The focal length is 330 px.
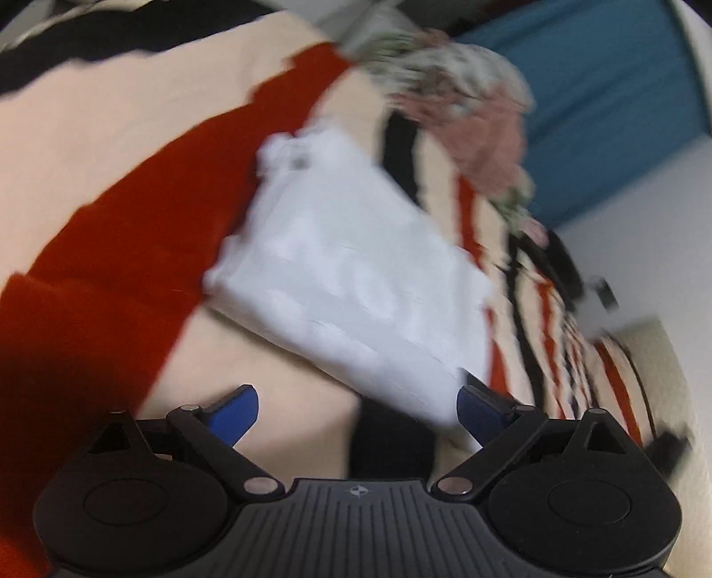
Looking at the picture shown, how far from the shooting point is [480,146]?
107.6cm

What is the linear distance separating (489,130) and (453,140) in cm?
16.6

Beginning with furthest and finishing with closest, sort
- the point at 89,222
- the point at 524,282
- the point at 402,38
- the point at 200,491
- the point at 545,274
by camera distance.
the point at 545,274 > the point at 402,38 > the point at 524,282 > the point at 89,222 > the point at 200,491

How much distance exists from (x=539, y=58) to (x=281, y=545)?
195.2cm

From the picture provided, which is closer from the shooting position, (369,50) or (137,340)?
(137,340)

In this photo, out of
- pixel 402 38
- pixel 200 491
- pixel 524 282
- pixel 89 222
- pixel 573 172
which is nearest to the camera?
pixel 200 491

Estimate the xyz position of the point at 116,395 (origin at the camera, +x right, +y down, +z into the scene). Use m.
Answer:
(-0.106, 0.038, 0.113)

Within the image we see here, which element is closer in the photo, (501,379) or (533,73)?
(501,379)

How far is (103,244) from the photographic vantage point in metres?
0.130

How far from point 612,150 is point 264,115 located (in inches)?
85.30

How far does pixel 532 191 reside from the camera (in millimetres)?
1783

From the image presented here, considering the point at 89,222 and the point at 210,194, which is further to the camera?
the point at 210,194

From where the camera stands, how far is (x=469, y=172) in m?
1.179

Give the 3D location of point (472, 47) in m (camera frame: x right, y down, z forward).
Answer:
(0.506, -1.163, 1.063)

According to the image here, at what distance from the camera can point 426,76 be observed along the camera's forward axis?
996mm

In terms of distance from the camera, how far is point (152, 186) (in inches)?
6.47

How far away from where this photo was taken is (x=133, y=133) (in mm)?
162

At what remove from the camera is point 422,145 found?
608 mm

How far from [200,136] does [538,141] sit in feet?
6.330

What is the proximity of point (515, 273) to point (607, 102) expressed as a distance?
1585mm

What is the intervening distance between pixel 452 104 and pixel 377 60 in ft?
1.250

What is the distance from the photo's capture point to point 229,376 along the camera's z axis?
0.511 ft

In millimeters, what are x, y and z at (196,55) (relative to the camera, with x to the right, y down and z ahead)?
(-167, -261, 233)
